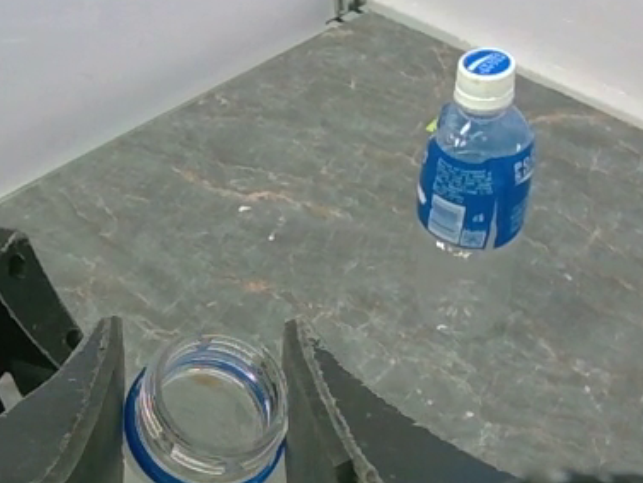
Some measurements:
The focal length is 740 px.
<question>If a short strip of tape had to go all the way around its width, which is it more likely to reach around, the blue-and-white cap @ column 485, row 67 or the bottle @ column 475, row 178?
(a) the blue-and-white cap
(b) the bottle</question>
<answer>a</answer>
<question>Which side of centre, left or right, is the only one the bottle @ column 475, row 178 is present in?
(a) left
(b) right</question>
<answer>b</answer>
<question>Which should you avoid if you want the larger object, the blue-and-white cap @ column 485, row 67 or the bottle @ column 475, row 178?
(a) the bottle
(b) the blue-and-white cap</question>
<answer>b</answer>
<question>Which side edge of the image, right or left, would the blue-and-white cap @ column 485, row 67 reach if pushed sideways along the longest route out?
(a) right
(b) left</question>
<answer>b</answer>
